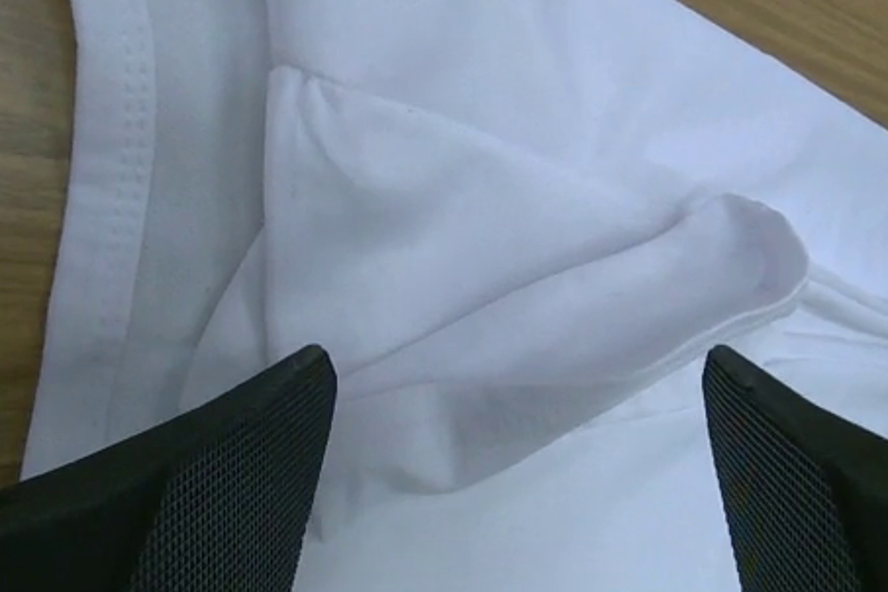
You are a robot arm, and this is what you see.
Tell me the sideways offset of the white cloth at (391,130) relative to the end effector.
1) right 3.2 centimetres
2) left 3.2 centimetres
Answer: 2
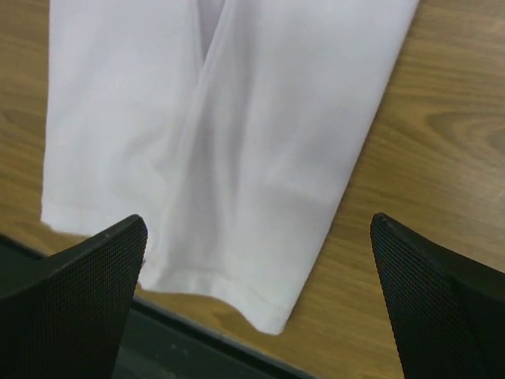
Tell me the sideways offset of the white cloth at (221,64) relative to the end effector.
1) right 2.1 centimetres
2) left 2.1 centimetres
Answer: 2
